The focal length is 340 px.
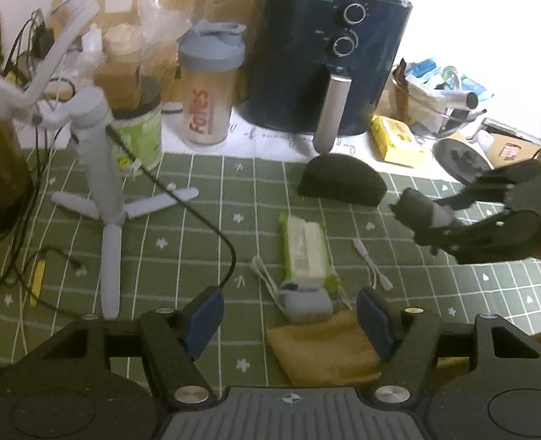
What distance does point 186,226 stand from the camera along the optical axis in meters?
0.43

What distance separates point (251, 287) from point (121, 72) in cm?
29.4

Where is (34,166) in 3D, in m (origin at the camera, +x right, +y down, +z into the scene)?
(-0.377, -0.083, 0.441)

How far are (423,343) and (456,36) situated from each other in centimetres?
98.3

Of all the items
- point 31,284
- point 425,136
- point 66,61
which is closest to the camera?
point 31,284

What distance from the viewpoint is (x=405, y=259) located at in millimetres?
456

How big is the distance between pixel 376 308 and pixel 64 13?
10.56 inches

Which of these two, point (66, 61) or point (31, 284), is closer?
point (31, 284)

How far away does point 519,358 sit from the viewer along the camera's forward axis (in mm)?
58

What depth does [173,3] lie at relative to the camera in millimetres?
622

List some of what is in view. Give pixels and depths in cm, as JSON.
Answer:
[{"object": "green tub", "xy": [140, 131], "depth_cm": 41.1}, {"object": "shaker bottle", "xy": [209, 88], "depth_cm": 42.9}, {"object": "dark blue air fryer", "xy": [325, 61], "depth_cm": 46.6}, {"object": "grey tripod stand", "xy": [104, 185], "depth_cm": 32.5}, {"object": "small grey pouch", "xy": [306, 301], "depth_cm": 35.9}, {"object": "roll", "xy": [416, 206], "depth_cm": 32.8}]

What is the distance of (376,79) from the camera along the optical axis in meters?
0.52

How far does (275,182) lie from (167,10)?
1.481ft

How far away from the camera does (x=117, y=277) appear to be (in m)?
0.35

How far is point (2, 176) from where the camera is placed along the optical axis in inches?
13.54

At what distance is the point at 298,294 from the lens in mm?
367

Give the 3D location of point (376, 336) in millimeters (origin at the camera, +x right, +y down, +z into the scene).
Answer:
(35, 40, 106)

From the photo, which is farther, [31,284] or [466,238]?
[31,284]
